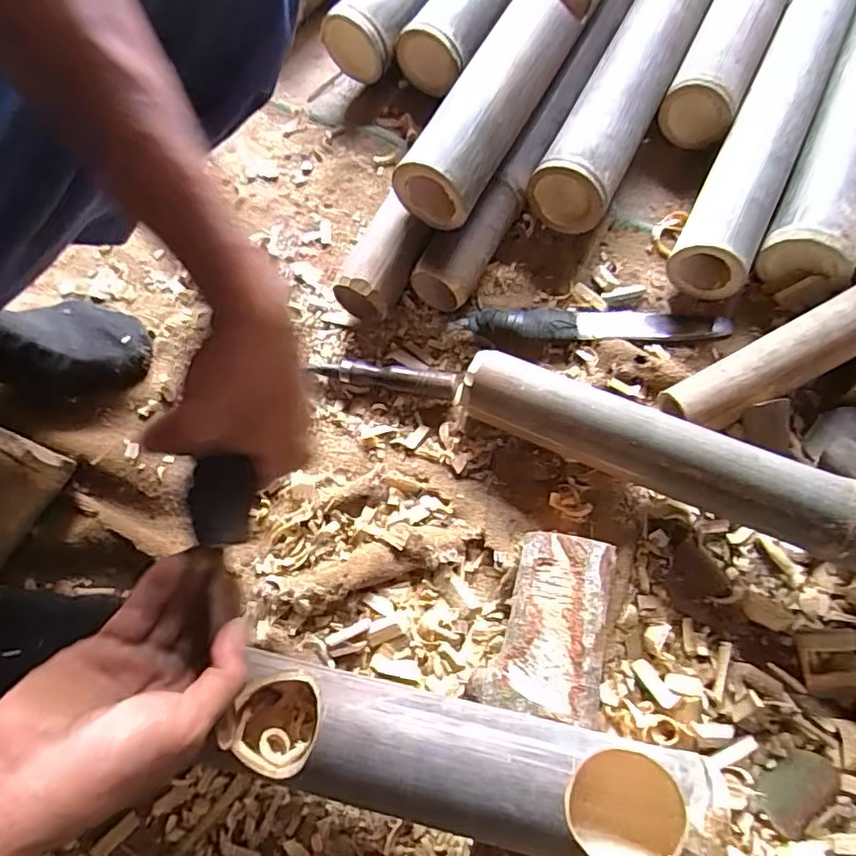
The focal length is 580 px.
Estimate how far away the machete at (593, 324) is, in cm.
56.9
